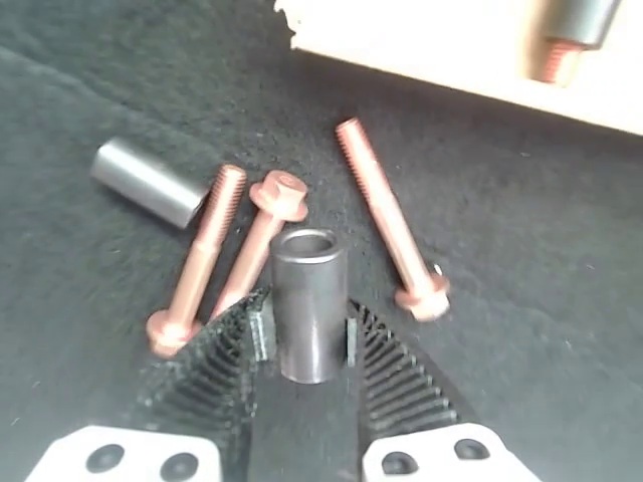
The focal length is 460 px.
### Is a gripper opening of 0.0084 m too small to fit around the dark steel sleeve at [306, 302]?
yes

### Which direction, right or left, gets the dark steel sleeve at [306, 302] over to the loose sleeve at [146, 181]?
left

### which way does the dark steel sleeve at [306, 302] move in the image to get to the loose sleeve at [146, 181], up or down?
up

